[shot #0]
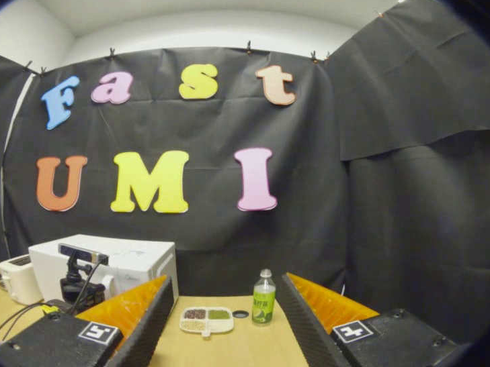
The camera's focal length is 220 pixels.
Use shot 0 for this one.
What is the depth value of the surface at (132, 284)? 39.8 cm
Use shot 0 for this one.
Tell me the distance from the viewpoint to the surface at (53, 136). 72.8 cm
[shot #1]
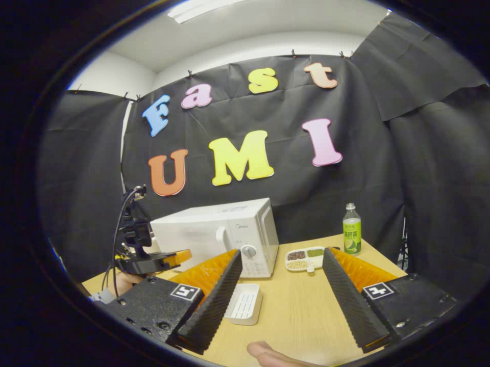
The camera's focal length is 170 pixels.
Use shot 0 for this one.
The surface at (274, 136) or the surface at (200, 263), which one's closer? The surface at (200, 263)
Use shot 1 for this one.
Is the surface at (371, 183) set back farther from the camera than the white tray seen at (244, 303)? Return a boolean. True
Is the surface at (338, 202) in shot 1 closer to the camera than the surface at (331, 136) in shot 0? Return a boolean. True
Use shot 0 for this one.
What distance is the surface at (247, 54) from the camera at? 101.9 cm
